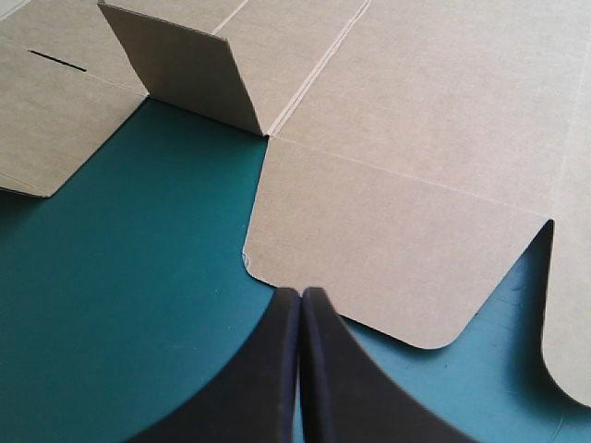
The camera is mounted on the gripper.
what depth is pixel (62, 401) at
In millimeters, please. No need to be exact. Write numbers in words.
Two hundred twenty millimetres.

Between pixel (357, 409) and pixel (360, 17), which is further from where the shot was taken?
Pixel (360, 17).

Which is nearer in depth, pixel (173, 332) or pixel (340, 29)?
Pixel (173, 332).

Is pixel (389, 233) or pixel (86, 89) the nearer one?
Pixel (389, 233).

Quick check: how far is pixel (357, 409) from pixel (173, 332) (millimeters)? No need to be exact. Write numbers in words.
One hundred eighty-nine millimetres.

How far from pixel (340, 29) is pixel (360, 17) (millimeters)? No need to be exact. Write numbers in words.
Twenty-six millimetres.

